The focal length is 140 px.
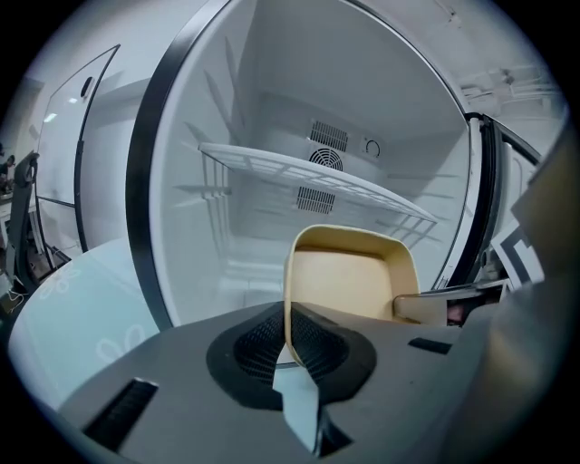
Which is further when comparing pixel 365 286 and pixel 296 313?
pixel 365 286

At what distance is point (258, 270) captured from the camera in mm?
305

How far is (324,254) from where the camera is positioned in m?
0.152

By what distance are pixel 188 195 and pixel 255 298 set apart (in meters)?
0.223

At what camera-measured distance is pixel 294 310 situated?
0.099 metres

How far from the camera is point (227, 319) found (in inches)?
2.78

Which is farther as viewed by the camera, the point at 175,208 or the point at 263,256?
the point at 263,256

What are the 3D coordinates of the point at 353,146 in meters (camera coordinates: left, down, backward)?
(-0.149, -0.200, -0.273)

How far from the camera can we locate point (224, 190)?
0.182 metres

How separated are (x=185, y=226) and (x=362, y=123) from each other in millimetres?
382

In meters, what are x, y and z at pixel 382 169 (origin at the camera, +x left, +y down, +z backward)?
(-0.243, -0.165, -0.299)

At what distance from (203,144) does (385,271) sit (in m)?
0.249

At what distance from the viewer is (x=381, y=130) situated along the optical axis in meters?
0.246

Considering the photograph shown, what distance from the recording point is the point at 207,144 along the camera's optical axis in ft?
0.284

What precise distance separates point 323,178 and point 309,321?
0.125 meters

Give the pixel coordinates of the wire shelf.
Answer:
(308, 171)

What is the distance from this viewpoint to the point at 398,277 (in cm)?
15.4

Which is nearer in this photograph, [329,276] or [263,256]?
[329,276]
